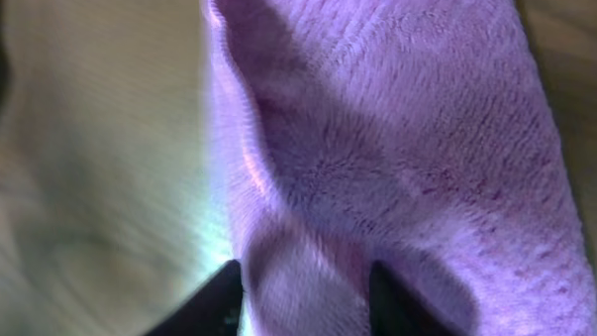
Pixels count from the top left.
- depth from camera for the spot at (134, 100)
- about 18.8 centimeters
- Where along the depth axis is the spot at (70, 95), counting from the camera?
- about 20.1 centimeters
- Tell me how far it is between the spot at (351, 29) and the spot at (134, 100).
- about 13.1 centimeters
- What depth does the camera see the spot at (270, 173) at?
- about 14.8 centimeters
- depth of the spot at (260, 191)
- about 15.0 centimeters
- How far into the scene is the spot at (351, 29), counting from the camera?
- about 13.5 centimeters
